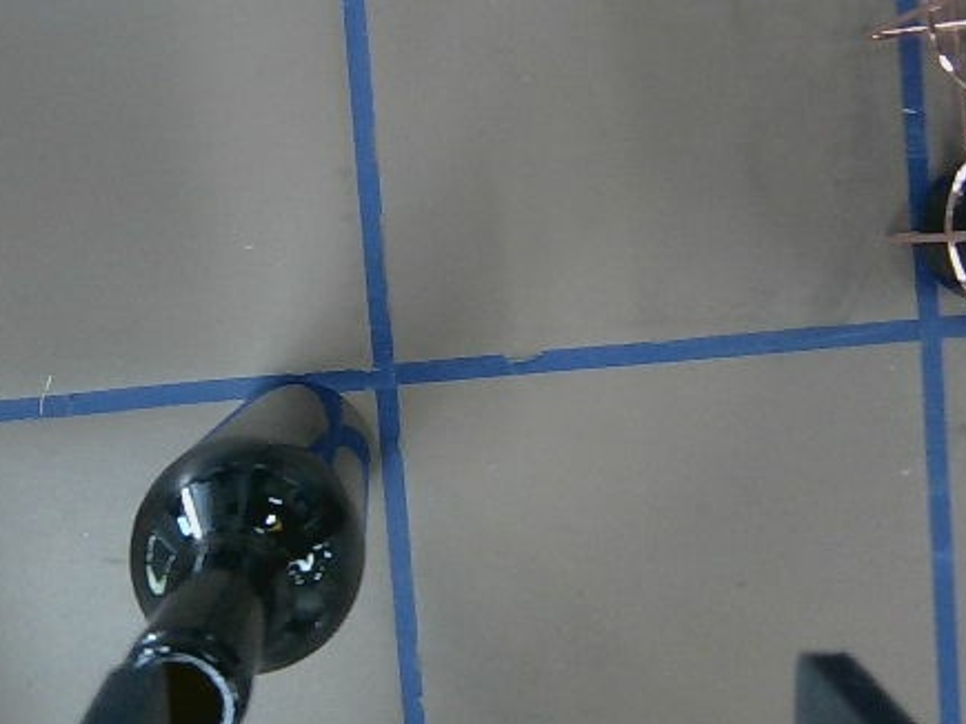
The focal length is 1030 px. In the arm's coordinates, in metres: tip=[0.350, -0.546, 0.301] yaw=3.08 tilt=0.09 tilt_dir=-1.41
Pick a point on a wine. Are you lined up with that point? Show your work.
Wine: at (240, 571)
Where the gripper would land: (441, 428)
Error right in the picture ≈ -0.057 m
Error up in the picture ≈ -0.013 m
Picture right, in the arm's axes = (cos(yaw), sin(yaw)) = (cos(3.08), sin(3.08)) = (-0.998, 0.062)
Picture up, in the arm's axes = (-sin(yaw), cos(yaw)) = (-0.062, -0.998)
Move = error right · picture right + error up · picture up = -0.057 · (-0.998, 0.062) + (-0.013) · (-0.062, -0.998) = (0.058, 0.009) m
Target = tip + move = (0.350, -0.546) + (0.058, 0.009) = (0.408, -0.537) m
Distance to move = √(0.058² + 0.009²) = 0.059 m
Lined up (within 0.02 m)? 0.059 ≥ 0.02, so no
